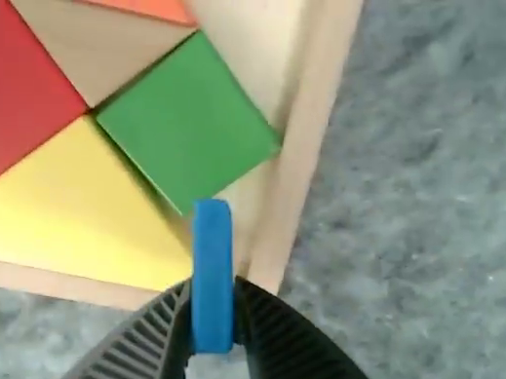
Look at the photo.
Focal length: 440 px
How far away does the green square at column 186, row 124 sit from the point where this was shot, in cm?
roughly 12.0cm

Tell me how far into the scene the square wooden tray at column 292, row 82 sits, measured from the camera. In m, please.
roughly 0.119m

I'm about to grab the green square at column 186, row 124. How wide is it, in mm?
roughly 36mm

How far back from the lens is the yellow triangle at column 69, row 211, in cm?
roughly 13.2cm

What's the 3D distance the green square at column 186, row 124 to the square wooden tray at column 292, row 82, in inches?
roughly 1.2in

